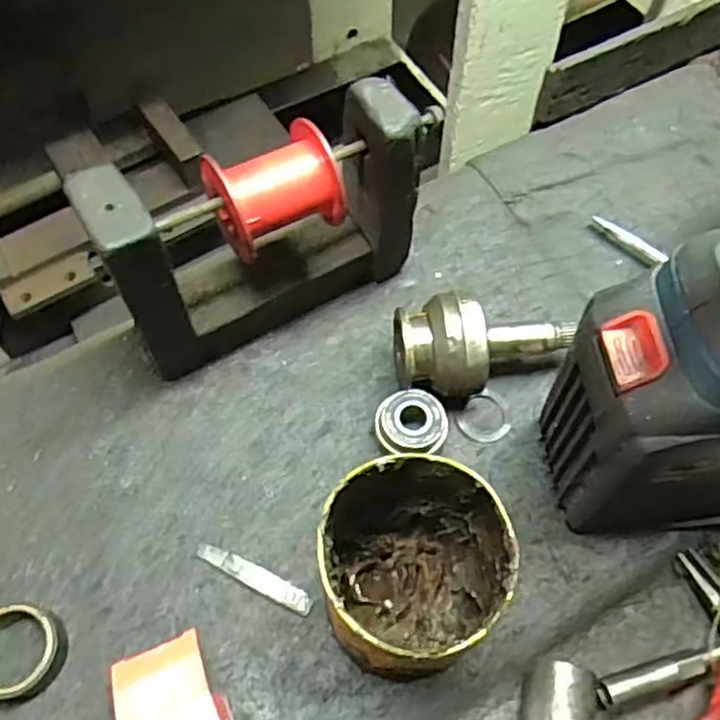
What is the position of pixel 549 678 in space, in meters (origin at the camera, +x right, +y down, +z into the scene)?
(0.086, 0.145, 0.318)

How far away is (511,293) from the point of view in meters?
0.446

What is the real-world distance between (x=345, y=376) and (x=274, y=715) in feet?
0.603

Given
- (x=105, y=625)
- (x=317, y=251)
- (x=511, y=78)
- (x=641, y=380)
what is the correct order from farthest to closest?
(x=511, y=78)
(x=317, y=251)
(x=105, y=625)
(x=641, y=380)

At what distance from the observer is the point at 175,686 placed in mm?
303

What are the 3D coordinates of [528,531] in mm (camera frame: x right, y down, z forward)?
(90, 92, 372)

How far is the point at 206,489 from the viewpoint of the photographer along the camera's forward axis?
0.383 metres

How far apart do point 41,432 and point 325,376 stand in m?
0.165

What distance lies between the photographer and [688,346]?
0.248 meters

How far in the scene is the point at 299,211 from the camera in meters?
0.333

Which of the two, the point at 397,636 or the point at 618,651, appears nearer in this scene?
the point at 397,636

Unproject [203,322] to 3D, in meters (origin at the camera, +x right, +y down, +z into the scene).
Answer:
(-0.087, -0.021, 0.387)

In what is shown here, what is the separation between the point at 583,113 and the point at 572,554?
33.3 centimetres

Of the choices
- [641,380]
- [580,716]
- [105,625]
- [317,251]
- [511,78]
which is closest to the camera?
[641,380]

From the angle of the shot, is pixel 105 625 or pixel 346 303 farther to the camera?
pixel 346 303

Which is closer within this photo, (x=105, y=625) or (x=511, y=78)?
(x=105, y=625)

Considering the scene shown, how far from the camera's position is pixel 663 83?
0.541 metres

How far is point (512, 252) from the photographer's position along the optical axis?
462 mm

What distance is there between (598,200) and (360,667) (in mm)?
346

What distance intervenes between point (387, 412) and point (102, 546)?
0.167m

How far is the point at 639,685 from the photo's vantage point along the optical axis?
0.314m

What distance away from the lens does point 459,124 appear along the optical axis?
66.0 cm

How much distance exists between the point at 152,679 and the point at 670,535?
0.268 meters
